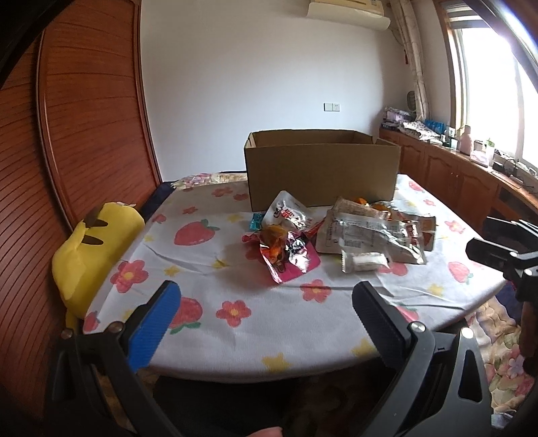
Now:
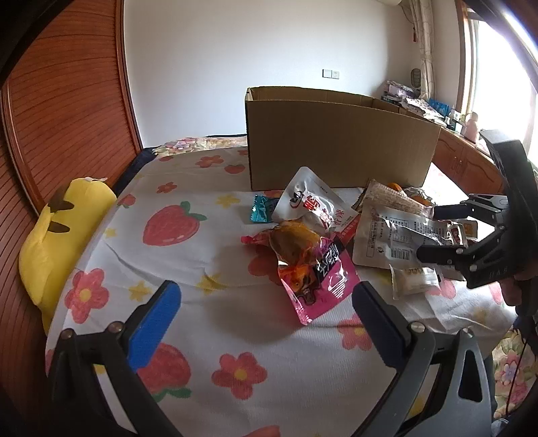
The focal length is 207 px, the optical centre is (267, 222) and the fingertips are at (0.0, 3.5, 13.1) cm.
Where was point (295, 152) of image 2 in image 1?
[282, 182]
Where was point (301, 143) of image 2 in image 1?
[284, 175]
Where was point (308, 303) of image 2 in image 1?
[280, 271]
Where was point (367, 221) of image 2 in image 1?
[327, 223]
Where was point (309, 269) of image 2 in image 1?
[281, 250]
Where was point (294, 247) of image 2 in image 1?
[271, 237]
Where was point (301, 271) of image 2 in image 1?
[275, 251]
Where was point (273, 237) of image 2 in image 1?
[261, 235]
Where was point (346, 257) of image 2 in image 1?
[310, 247]
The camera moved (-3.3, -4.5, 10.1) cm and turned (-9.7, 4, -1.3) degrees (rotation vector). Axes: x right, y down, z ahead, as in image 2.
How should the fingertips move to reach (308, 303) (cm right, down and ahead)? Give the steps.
Same point in image 1: (280, 271)
Lens distortion: small
Corrected for the turn = (280, 271) rotated by (9.7, -4, 1.3) degrees = (265, 235)
Disparity in y = 235 − 303 = -68 px
Pixels from centre = 235 − 222 = 13 px
Depth = (focal length × move down − pixels from centre × move ahead) / disparity = (207 × (-4.5) − 13 × 10.1) / (-68) = (-931.5 − 131.3) / (-68) = -1062.8 / (-68) = 15.6 cm
Right of the camera ≈ 3.3 cm
Down from the camera ≈ 6.5 cm
Offset = (right, down, depth) − fingertips = (3.3, 6.5, 15.6) − (0.0, 3.5, 13.1) = (3.3, 3.0, 2.5) cm
Between the fingers? no
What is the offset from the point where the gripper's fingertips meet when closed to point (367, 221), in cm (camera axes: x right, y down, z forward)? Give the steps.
Same point in image 1: (327, 223)
Lens distortion: too large to triangulate
Estimated depth ≈ 18.7 cm
Right of the camera ≈ 9.9 cm
Down from the camera ≈ -0.2 cm
Offset = (right, down, depth) − fingertips = (9.9, -0.2, 18.7) − (0.0, 3.5, 13.1) = (9.9, -3.7, 5.6) cm
Between the fingers? no
